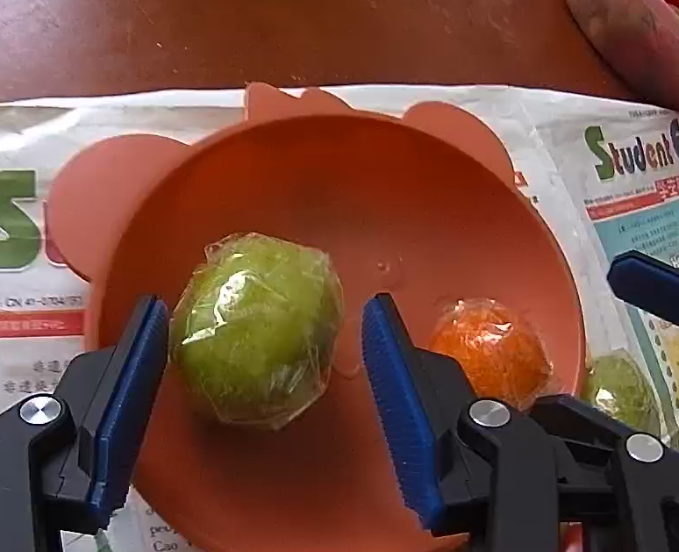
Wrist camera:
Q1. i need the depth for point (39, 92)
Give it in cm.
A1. 15.8 cm

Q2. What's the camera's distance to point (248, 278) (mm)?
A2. 120 mm

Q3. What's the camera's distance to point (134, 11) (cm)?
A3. 18.7 cm

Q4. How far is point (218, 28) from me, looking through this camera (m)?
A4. 0.201 m

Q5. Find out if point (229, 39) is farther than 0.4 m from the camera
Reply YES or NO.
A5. NO

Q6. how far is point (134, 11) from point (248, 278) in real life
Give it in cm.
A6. 13.9 cm

